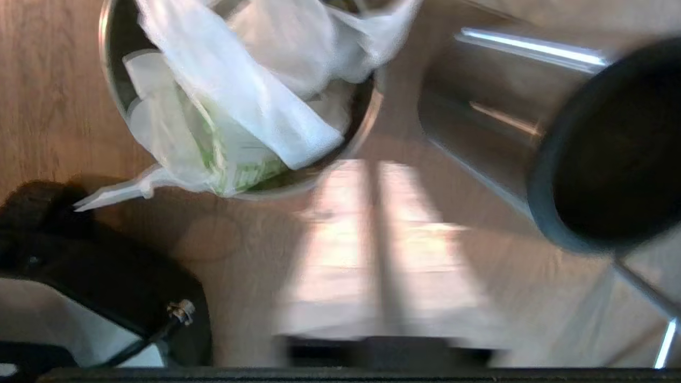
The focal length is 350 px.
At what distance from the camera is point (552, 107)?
1.016 feet

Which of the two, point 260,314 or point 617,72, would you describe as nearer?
point 617,72

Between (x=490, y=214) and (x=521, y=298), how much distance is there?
23.2 cm

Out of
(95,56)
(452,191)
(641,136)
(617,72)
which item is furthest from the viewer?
(452,191)

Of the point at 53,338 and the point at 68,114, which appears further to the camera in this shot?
the point at 68,114

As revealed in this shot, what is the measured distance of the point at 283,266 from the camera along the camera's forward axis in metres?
0.678

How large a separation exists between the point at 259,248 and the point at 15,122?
428 millimetres

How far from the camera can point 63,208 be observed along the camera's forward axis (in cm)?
53.4

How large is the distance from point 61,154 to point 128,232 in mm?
164

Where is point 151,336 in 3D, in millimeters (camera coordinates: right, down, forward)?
(-238, 182, 430)

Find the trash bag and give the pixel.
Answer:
(232,99)

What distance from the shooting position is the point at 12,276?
1.234ft

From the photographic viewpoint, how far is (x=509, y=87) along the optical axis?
1.237 ft

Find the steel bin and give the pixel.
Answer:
(112, 78)

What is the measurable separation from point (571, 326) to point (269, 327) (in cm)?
70.9

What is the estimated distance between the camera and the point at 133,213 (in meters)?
0.606

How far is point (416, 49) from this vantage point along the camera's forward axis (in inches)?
22.12

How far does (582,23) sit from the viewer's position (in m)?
0.575

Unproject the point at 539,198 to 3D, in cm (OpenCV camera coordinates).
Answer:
(19.4, 0.7, 33.6)
